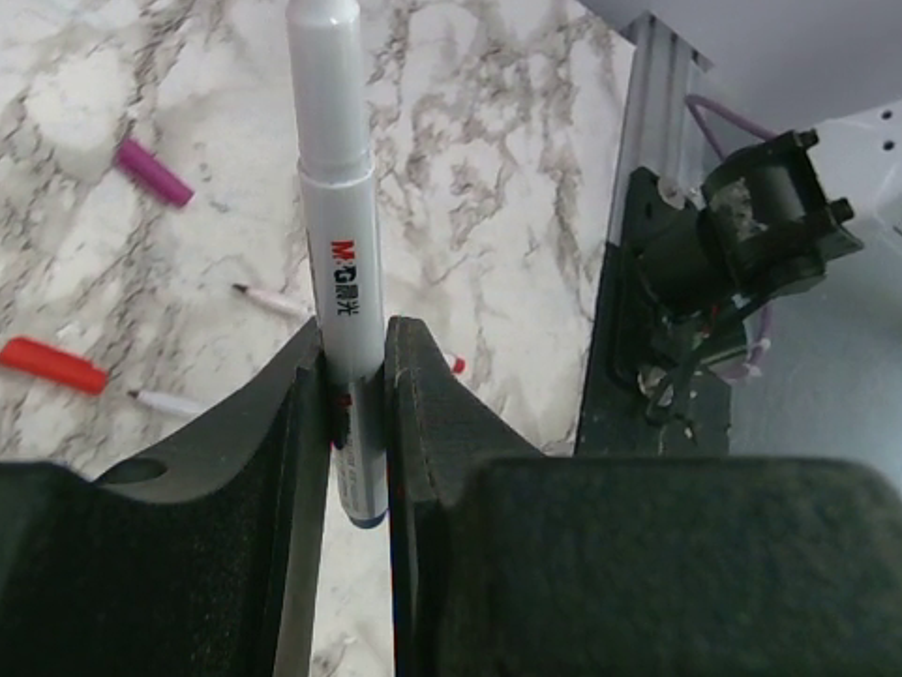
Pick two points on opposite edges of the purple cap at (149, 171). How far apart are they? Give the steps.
True size ≈ 4.1 cm
Endpoints: (119, 148), (187, 201)
Size in pixels = sqrt((187 - 119)^2 + (201 - 148)^2) = 86 px
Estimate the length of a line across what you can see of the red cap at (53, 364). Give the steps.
True size ≈ 4.1 cm
Endpoints: (4, 348), (106, 382)
Size in pixels = sqrt((106 - 4)^2 + (382 - 348)^2) = 108 px
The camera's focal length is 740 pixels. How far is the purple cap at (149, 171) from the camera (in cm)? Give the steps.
Depth = focal length * true size / size in pixels = 740 * 4.1 / 86 = 35.3 cm
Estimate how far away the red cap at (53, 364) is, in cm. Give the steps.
Depth = focal length * true size / size in pixels = 740 * 4.1 / 108 = 28.1 cm
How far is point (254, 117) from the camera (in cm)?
41.6
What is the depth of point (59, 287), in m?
0.320
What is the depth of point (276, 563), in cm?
7.3
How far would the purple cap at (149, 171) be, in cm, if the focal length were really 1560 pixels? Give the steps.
Depth = focal length * true size / size in pixels = 1560 * 4.1 / 86 = 74.4 cm
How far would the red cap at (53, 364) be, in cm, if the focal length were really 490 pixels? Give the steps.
Depth = focal length * true size / size in pixels = 490 * 4.1 / 108 = 18.6 cm
